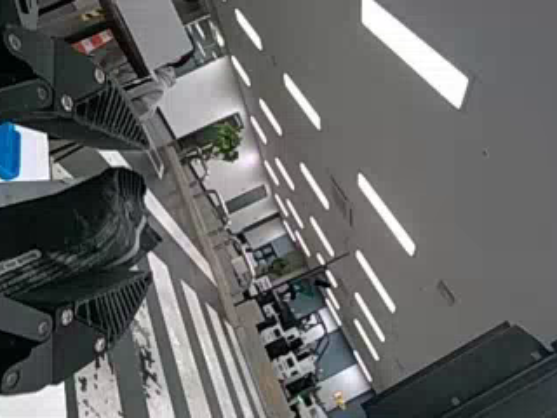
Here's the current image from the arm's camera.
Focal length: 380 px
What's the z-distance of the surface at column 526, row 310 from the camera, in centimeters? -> About 294.3cm.
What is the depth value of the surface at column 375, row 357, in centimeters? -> About 815.7cm.
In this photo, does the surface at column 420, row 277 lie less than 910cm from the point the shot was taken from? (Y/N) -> Y.
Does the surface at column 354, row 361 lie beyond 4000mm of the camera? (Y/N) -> Y.
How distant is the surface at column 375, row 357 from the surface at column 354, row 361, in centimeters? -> About 75.1cm.
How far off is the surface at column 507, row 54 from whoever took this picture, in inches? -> About 83.3in.
